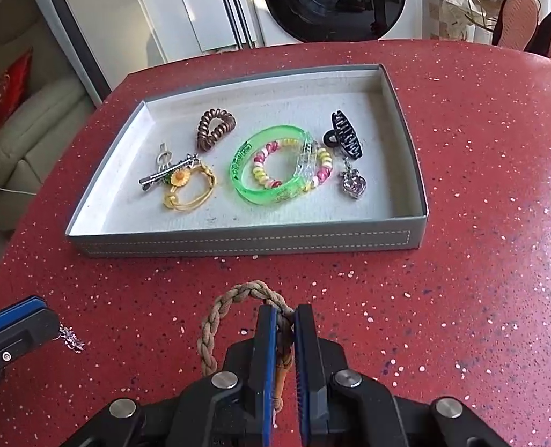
What's the straight distance from the silver heart charm at (352, 183) over to the surface at (471, 263)? Report lengths in millimeters.
Answer:
about 109 millimetres
Which of the two, the silver heart charm at (352, 183) or the cream sofa at (17, 146), is further from the camera?
Answer:
the cream sofa
Camera-to-small silver trinket at (72, 339) range? Report lengths in millimeters.
Answer:
about 228 millimetres
